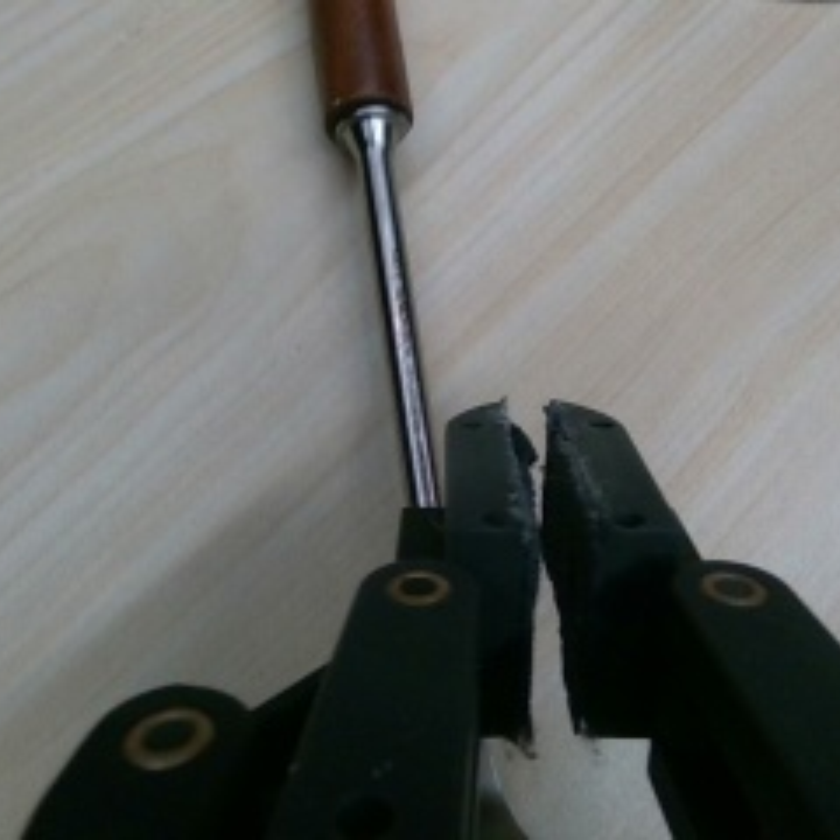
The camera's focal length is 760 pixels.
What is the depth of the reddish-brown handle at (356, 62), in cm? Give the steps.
Physical span ≈ 1.6 cm
Endpoints: (320, 68), (399, 55)
Span in the image = √((399 − 320)² + (68 − 55)²) = 80 px
Depth = focal length × physical span ÷ span in the image = 760 × 1.6 ÷ 80 = 15.2 cm
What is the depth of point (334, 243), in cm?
15.1
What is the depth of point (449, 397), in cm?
14.6
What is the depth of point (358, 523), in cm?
14.0
